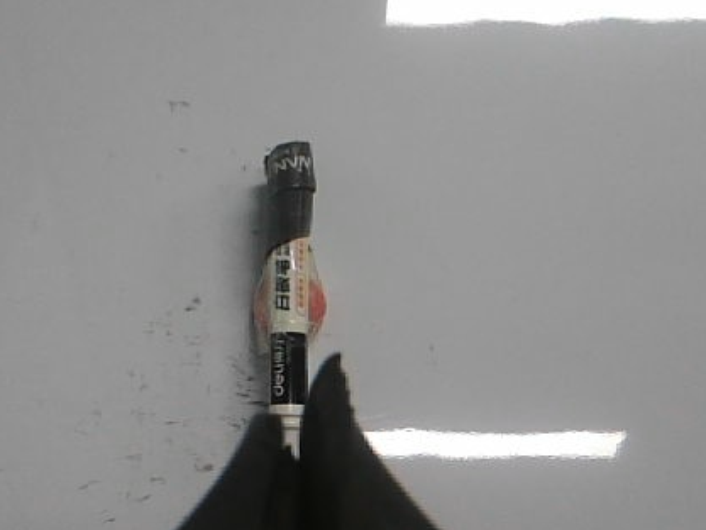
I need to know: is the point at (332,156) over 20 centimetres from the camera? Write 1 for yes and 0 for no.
1
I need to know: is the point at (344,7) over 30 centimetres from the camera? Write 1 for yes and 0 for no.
1
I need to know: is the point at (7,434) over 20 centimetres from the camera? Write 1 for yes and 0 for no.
1
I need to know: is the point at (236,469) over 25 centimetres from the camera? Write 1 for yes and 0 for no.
0
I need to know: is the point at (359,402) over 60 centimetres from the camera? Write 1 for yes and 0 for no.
0
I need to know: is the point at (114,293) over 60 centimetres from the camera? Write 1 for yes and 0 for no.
0
